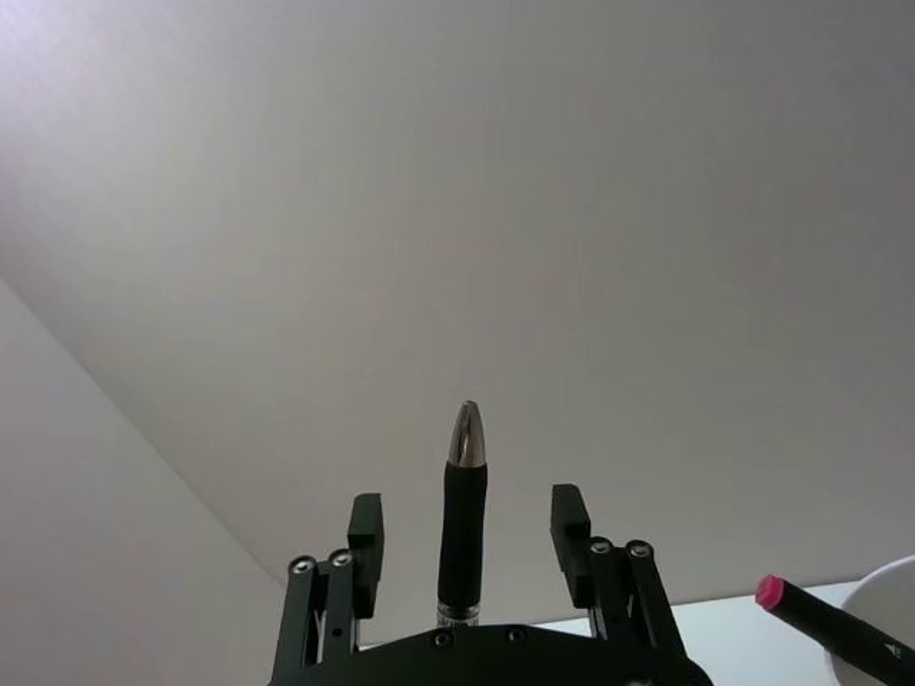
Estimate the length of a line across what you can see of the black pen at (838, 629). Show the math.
Physical size ≈ 1.7 cm
Edges: (827, 650), (848, 613)
Size in pixels = √((848 − 827)² + (650 − 613)²) = 43 px
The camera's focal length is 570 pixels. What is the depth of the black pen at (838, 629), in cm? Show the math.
Depth = focal length × physical size / size in pixels = 570 × 1.7 / 43 = 22.5 cm
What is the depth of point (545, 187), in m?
0.344
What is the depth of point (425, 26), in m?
0.324
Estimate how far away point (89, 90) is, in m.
0.467
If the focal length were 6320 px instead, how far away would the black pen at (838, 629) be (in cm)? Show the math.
Depth = focal length × physical size / size in pixels = 6320 × 1.7 / 43 = 249.9 cm
